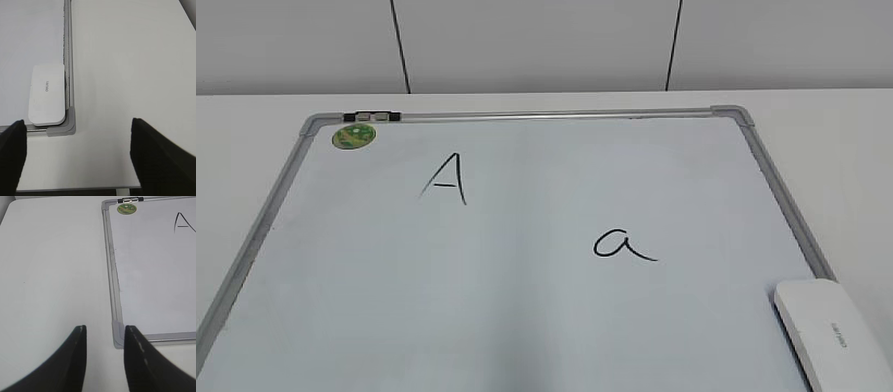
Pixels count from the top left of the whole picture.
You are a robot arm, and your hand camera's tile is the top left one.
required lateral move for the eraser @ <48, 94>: left
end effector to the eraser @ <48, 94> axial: 22 centimeters
